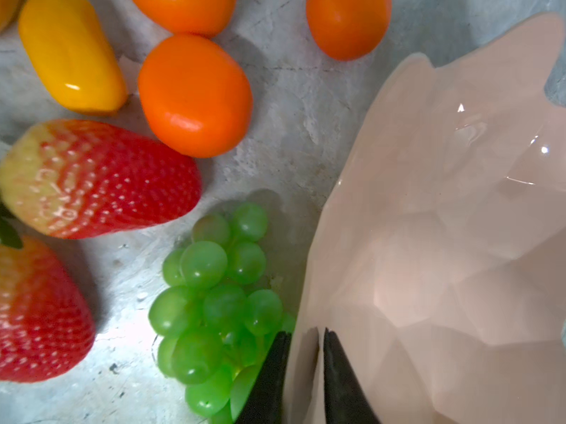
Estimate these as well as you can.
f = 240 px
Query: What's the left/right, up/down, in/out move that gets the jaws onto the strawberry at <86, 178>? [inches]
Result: 2.8 in left, 2.4 in up and 0.5 in forward
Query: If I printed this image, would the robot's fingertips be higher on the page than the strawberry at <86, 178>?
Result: no
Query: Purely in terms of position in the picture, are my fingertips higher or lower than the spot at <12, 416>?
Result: higher
